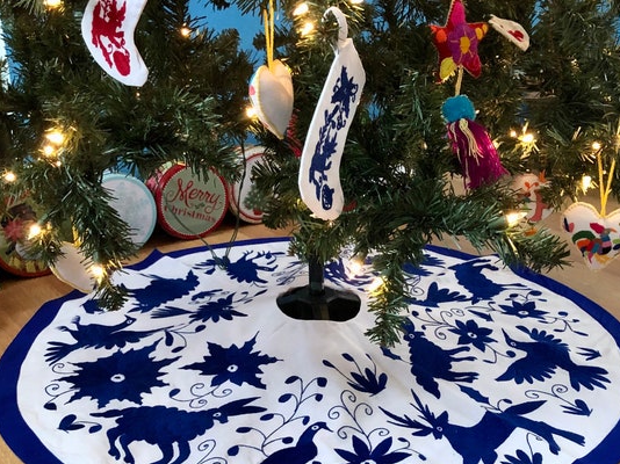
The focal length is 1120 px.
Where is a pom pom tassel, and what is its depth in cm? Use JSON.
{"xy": [471, 143], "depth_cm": 128.6}
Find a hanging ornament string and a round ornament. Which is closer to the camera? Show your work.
Hanging ornament string: pixel (604, 182), depth: about 151.0 cm
Round ornament: pixel (189, 201), depth: about 195.8 cm
Compare the depths: 151.0 < 195.8
Answer: hanging ornament string
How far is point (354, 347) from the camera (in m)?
1.550
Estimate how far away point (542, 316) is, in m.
1.697
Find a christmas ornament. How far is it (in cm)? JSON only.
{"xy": [331, 128], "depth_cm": 117.4}
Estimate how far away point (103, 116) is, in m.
1.283
